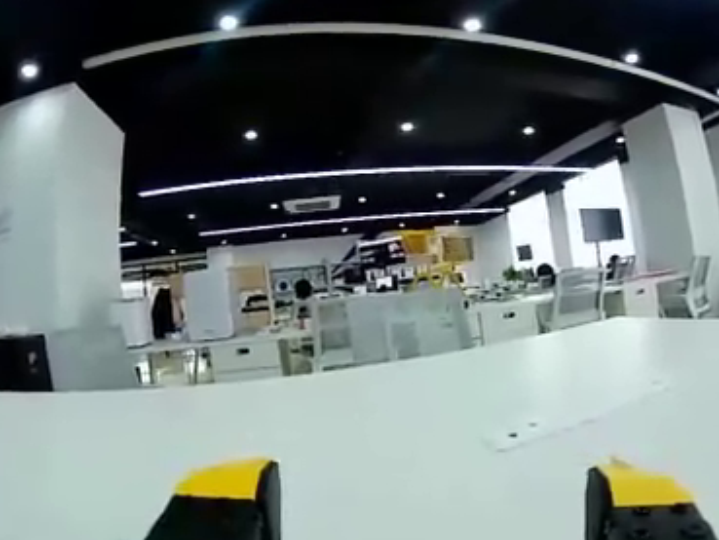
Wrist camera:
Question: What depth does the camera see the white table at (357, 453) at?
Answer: 42.6 cm

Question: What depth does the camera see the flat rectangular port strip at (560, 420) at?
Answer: 40.8 cm

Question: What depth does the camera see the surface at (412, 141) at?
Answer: 486.0 cm

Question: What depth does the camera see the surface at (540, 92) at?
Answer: 367.2 cm

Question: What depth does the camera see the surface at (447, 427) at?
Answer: 46.2 cm

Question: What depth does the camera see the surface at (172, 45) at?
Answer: 219.0 cm

